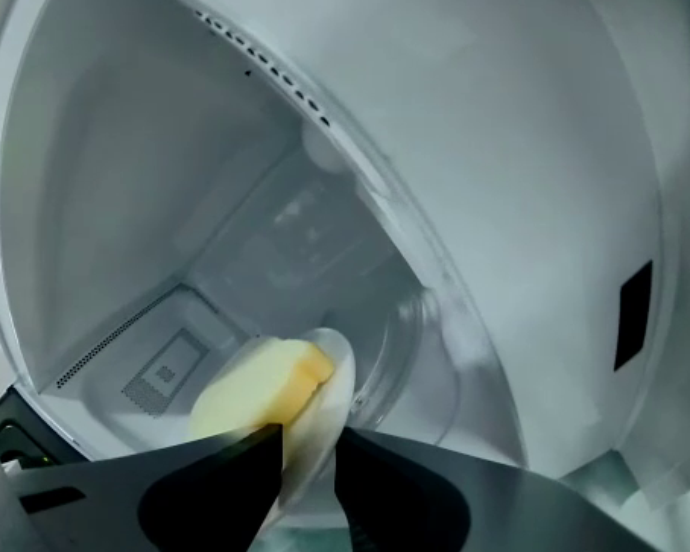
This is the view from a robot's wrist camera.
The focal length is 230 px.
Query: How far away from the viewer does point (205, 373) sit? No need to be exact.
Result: 27 centimetres
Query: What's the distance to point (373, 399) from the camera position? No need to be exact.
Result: 12 centimetres
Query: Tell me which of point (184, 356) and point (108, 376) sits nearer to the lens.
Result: Point (108, 376)
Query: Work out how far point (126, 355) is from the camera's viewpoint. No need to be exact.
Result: 19 centimetres
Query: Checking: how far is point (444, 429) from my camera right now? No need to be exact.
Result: 8 centimetres
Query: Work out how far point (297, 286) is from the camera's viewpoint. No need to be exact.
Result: 32 centimetres
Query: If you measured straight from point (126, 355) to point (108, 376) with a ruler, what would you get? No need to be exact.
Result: 4 centimetres
